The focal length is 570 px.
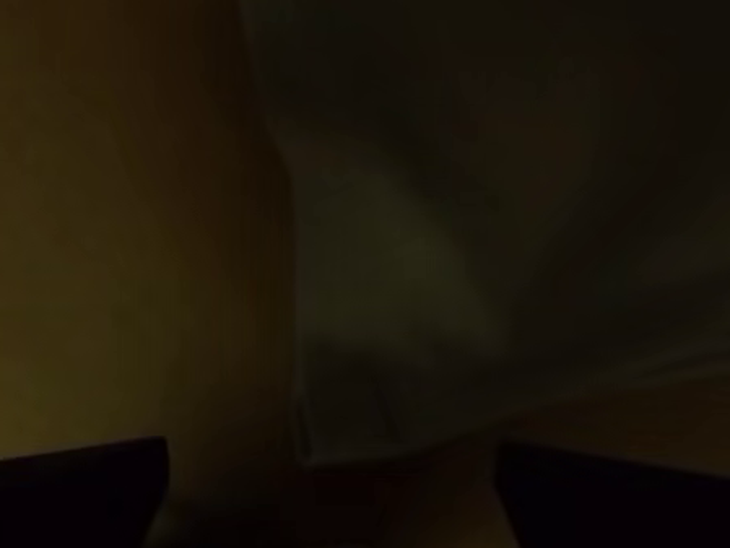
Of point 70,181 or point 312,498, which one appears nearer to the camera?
point 70,181

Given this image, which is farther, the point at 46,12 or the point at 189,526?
the point at 189,526

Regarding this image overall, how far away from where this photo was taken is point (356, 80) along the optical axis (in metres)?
0.125

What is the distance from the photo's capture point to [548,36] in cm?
12.6

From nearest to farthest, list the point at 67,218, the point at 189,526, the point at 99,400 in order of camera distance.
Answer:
the point at 67,218 → the point at 99,400 → the point at 189,526

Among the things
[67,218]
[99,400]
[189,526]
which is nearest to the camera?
[67,218]

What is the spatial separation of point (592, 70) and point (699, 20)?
43 mm

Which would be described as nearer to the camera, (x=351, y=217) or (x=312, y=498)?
(x=351, y=217)

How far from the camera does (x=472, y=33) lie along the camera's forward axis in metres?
0.124

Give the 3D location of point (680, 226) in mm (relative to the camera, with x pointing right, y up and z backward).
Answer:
(96, 15, -151)

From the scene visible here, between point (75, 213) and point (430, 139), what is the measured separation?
89 mm

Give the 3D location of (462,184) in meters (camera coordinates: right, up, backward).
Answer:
(0.024, 0.022, -0.138)

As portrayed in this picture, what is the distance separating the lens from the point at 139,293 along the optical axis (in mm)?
137

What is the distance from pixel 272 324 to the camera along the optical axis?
0.146 m

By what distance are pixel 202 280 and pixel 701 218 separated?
147 mm

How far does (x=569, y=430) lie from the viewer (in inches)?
6.87

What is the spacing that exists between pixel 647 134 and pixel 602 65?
0.024 metres

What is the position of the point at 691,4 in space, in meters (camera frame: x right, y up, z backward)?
(0.093, 0.077, -0.126)

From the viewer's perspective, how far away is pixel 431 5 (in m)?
0.120

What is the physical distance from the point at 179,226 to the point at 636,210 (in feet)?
0.406

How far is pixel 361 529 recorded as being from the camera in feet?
0.589

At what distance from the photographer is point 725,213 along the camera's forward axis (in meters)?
0.152
